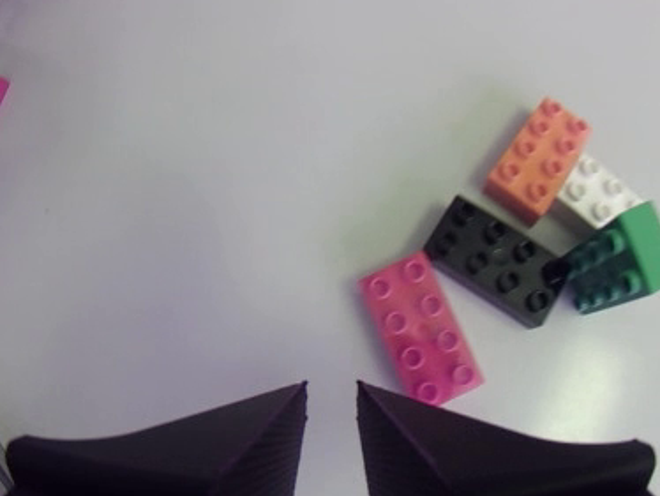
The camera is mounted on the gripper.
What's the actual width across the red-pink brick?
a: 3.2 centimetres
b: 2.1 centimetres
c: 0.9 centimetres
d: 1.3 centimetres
a
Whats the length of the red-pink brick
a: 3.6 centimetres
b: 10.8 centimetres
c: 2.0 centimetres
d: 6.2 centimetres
d
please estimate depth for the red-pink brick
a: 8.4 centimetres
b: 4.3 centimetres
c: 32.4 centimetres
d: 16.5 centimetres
d
